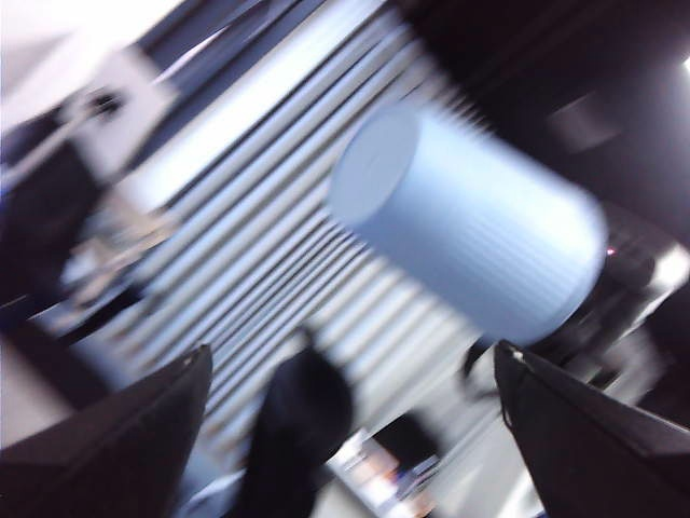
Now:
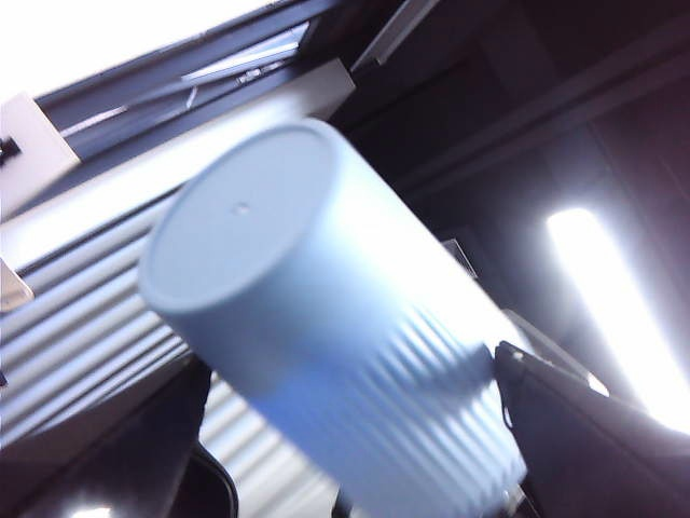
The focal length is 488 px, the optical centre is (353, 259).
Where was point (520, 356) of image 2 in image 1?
on the gripper
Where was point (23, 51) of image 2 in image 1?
[109, 0]
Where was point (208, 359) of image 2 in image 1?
on the gripper
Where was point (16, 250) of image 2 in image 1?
[156, 188]
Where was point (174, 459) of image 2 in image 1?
on the gripper
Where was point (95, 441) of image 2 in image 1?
on the gripper
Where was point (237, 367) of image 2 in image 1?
moved
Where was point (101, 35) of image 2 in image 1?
out of view
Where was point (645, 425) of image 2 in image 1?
on the gripper
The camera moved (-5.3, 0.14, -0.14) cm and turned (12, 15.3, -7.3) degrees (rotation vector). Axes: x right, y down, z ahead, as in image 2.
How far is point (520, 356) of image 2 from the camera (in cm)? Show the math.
In image 1: it moves with the camera, so can't triangulate
Depth ≈ 11.9 cm
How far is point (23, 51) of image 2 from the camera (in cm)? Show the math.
In image 1: (109, 0)
Lens distortion: small
With the camera's turn undone = (109, 0) rotated by (-12, -15.3, 7.3) degrees = (-12, 49)
Parallax in x = -12 − 23 = -35 px
Pixels from centre = -12 − 353 = -365 px
Depth = (focal length × move right − pixels from centre × move ahead) ÷ parallax = (488 × (-5.3) − (-365) × (-0.14)) ÷ (-35) = (-2586.4 − 51.1) ÷ (-35) = -2637.5 ÷ (-35) = 75.4 cm
